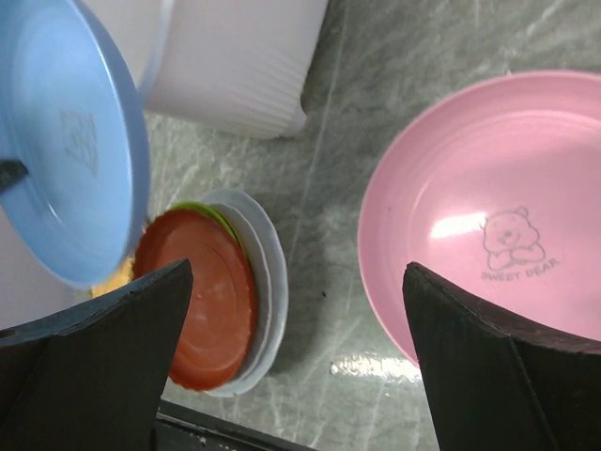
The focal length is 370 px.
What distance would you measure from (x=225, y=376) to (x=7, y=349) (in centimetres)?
29.3

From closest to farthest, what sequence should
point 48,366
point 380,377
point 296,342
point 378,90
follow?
1. point 48,366
2. point 380,377
3. point 378,90
4. point 296,342

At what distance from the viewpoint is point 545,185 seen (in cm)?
23.0

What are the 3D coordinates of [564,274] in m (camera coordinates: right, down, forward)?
(0.154, 0.031, 0.219)

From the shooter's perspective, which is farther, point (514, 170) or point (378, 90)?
point (378, 90)

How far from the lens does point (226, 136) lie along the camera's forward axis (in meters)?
0.454

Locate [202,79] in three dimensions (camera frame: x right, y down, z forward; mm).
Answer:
(-74, -101, 256)

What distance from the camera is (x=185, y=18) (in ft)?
0.753

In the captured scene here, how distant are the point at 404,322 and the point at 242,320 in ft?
0.456

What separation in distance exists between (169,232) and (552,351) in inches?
14.62

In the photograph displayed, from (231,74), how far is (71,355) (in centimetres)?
24.2

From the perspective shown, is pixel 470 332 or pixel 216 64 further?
pixel 216 64

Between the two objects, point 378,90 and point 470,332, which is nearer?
point 470,332

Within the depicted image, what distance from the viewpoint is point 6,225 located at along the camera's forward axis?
0.722 m

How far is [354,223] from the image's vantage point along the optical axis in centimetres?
32.1

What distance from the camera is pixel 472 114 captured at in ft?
0.828

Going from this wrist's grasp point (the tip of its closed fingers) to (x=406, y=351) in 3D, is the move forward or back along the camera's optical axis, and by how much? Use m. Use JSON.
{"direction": "forward", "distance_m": 0.103}

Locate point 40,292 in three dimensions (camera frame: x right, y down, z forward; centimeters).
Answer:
(-54.6, 14.1, 74.5)

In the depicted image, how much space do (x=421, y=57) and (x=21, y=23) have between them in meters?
0.281

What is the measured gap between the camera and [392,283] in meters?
0.281

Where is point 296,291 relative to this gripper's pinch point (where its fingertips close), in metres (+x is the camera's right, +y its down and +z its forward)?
(-0.006, 0.047, 0.209)

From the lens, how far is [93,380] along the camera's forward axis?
0.083 m

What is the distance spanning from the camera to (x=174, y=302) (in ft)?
0.428

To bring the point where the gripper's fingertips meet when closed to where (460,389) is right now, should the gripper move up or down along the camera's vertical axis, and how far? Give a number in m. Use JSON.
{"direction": "down", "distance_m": 0.023}

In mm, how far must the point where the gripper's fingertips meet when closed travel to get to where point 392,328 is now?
142

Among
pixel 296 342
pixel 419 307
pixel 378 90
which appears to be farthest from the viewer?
pixel 296 342
